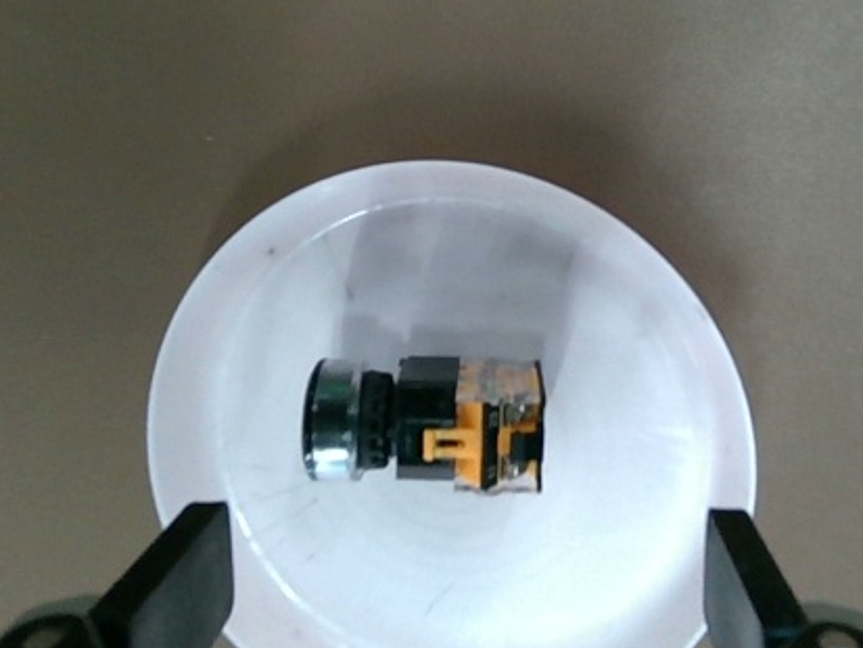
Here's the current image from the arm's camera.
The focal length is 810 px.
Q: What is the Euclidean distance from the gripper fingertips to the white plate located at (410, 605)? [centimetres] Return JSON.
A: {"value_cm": 12.5}
